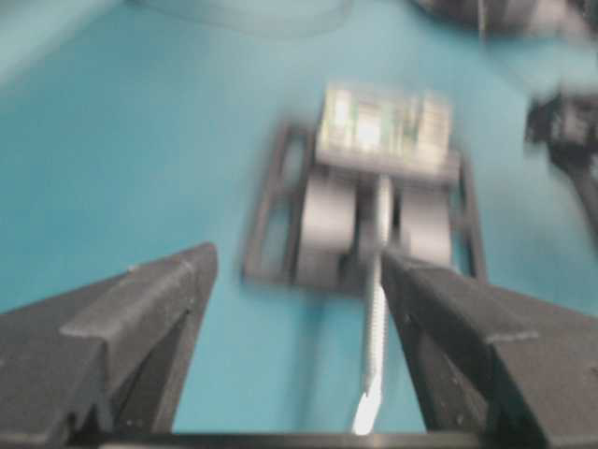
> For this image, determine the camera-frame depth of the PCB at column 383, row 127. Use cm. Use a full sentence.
In camera coordinates, the PCB at column 383, row 127 has a depth of 43.7cm.
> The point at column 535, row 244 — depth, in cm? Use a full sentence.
The z-distance from the camera to the point at column 535, row 244 is 44.9cm.
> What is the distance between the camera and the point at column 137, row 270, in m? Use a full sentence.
The point at column 137, row 270 lies at roughly 0.130m from the camera.
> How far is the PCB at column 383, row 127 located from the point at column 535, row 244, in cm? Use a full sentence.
The PCB at column 383, row 127 and the point at column 535, row 244 sit about 14.6cm from each other.
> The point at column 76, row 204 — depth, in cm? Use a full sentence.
In camera coordinates, the point at column 76, row 204 has a depth of 41.5cm.
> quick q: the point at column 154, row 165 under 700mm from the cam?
Yes.
